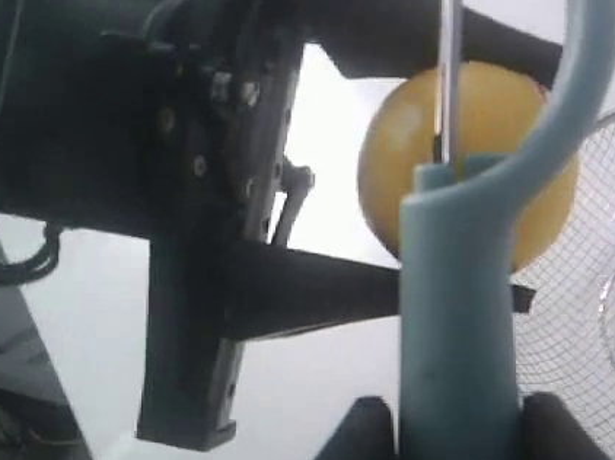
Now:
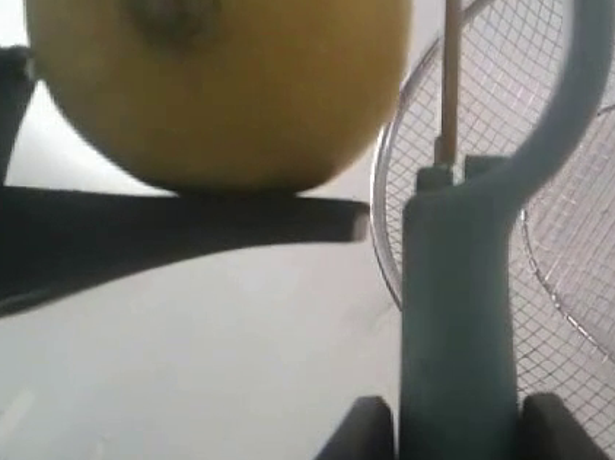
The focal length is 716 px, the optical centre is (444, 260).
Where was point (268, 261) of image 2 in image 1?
[377, 325]
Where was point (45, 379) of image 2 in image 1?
hidden
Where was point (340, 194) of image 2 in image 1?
hidden
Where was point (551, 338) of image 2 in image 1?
out of view
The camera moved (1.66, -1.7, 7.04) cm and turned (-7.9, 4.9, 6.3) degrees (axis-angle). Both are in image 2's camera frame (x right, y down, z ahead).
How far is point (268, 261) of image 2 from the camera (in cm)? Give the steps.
Same point in image 1: (377, 325)
Lens distortion: small
Corrected for the turn = (377, 325) rotated by (7.9, -4.9, -6.3) degrees = (317, 237)
Parallax in x = 317 - 268 = 49 px
Pixels from centre = 317 - 444 = -127 px
Depth = (focal length × move right - pixels from centre × move ahead) / parallax = (716 × 1.66 - (-127) × 7.04) / 49 = (1188.56 - (-894.08)) / 49 = 2082.64 / 49 = 42.5 cm
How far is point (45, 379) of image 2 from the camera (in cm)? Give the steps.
Same point in image 1: hidden, so can't triangulate
Depth ≈ 49.8 cm
